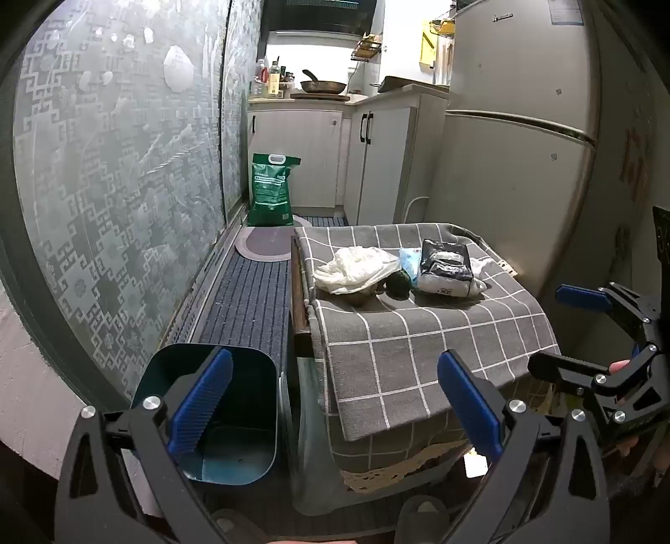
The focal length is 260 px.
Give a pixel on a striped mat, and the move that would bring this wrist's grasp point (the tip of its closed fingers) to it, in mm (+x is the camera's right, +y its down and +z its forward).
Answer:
(247, 301), offset (-306, 53, 761)

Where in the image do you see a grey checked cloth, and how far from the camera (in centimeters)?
(418, 342), 19.3 centimeters

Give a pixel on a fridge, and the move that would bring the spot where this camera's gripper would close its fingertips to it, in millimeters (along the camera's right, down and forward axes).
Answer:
[523,146], offset (287, -232, 140)

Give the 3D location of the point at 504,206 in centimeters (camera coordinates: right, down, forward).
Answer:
(27.8, -11.4, 33.9)

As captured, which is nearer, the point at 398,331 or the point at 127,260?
the point at 398,331

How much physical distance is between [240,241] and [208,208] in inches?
14.63

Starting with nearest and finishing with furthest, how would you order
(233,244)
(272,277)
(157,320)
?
(157,320) → (272,277) → (233,244)

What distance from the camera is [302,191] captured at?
148.7cm

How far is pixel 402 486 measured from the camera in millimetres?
319

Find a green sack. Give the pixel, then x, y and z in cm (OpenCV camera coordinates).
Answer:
(272, 188), at (-33.3, -49.5, 134.5)

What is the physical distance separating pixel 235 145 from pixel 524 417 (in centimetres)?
153.0

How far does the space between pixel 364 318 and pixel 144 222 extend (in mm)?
527

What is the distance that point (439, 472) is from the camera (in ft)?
1.109

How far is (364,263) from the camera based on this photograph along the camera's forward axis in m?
0.236

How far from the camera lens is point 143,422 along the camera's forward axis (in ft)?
0.173

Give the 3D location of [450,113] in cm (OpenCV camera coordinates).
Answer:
(27.2, -38.1, 46.1)

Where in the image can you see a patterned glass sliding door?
[125, 188]

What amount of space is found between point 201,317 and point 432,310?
2.501 ft

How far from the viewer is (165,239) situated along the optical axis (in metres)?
0.554

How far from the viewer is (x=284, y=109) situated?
1.196 m

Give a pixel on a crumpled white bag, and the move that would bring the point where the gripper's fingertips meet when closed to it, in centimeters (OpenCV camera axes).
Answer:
(356, 265), offset (2.2, -4.5, 10.4)

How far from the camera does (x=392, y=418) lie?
15.6 cm

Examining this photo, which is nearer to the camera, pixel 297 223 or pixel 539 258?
pixel 539 258
